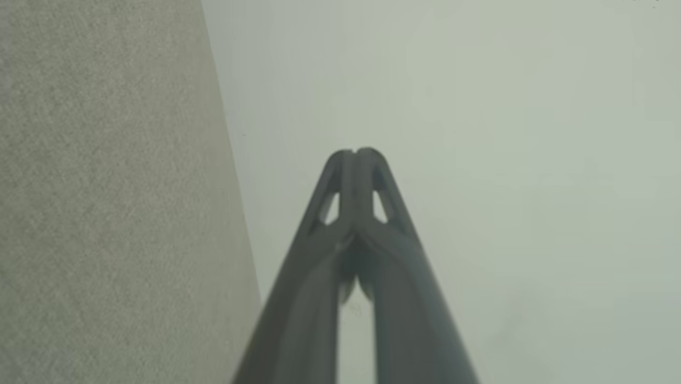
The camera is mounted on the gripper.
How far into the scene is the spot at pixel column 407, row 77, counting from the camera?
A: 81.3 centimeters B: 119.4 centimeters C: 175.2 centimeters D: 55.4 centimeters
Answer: D
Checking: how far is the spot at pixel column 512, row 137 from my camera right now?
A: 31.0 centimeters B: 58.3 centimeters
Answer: B
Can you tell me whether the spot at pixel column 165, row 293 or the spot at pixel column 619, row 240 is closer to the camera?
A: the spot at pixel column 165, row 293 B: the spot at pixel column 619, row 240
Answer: A
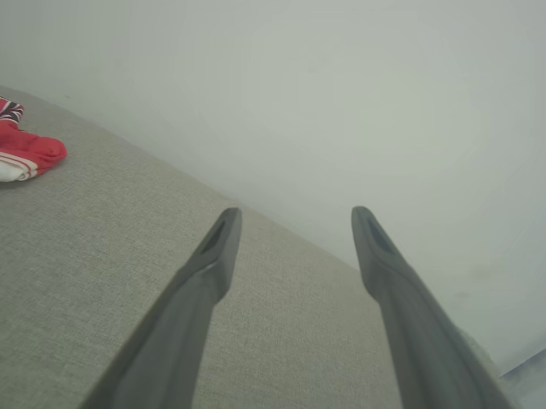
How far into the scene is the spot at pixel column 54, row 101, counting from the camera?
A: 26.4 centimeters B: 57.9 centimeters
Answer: B
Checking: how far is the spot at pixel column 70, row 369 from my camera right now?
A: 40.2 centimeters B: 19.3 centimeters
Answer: B
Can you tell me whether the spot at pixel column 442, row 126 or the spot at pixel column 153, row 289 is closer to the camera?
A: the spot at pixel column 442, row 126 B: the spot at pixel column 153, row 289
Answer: B
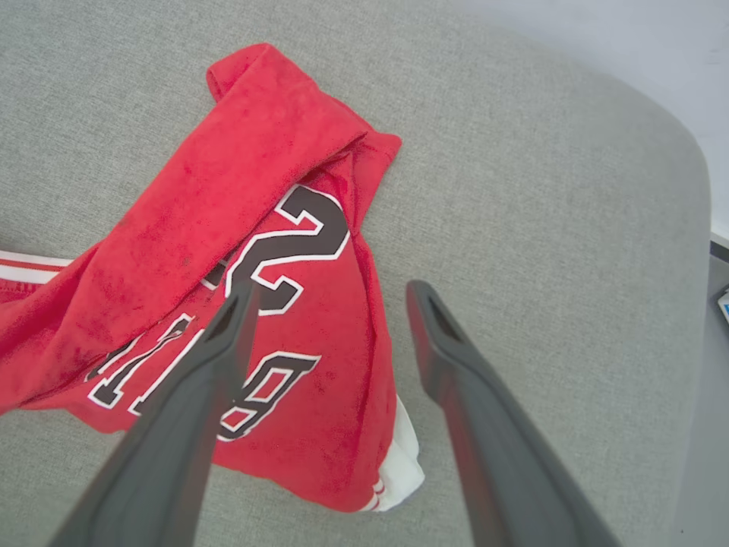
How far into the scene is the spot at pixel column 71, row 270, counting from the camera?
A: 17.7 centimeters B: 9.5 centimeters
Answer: A
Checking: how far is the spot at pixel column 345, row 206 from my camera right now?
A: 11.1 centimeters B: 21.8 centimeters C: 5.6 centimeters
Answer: B
